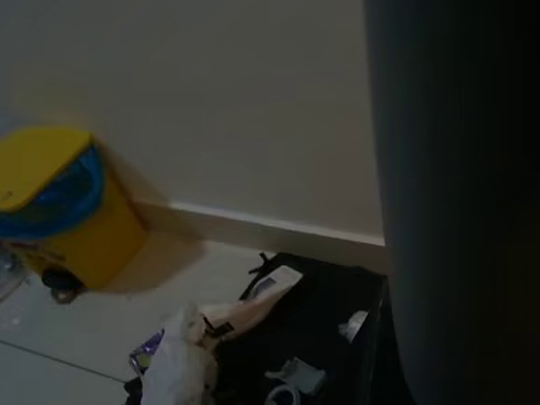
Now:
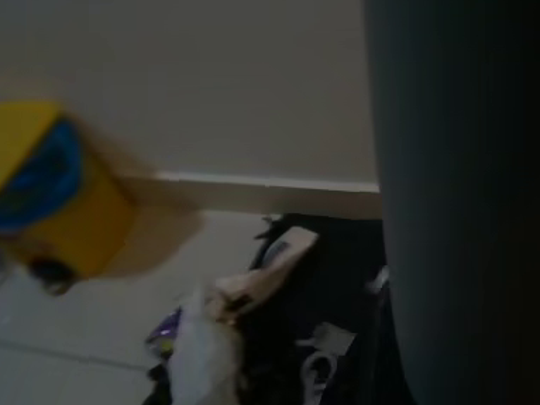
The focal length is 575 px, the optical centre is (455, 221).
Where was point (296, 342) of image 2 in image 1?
[266, 373]
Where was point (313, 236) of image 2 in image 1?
[298, 276]
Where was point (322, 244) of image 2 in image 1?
[304, 285]
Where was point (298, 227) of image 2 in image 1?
[286, 267]
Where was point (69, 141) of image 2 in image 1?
[96, 165]
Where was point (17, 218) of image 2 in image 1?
[38, 229]
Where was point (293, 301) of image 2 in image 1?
[271, 334]
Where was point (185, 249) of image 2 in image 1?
[184, 274]
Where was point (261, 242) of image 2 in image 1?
[253, 276]
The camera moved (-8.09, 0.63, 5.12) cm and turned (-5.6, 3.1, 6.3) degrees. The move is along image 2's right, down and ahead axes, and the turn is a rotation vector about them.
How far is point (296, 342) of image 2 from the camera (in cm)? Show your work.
Match in image 1: (266, 373)
Lens distortion: small
Corrected for the turn = (266, 373) rotated by (5.6, -3.1, -6.3) degrees = (250, 338)
Shift in x = 250 - 296 = -46 px
Pixels from centre = 250 - 455 = -205 px
Depth = (focal length · move right - pixels from centre · move ahead) / shift = (575 · (-8.09) - (-205) · 5.12) / (-46) = (-4651.75 - (-1049.6)) / (-46) = -3602.15 / (-46) = 78.3 cm
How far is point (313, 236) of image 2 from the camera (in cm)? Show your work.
Match in image 1: (298, 276)
Lens distortion: small
Corrected for the turn = (298, 276) rotated by (5.6, -3.1, -6.3) degrees = (269, 239)
Shift in x = 269 - 313 = -44 px
Pixels from centre = 269 - 455 = -186 px
Depth = (focal length · move right - pixels from centre · move ahead) / shift = (575 · (-8.09) - (-186) · 5.12) / (-44) = (-4651.75 - (-952.32)) / (-44) = -3699.43 / (-44) = 84.1 cm
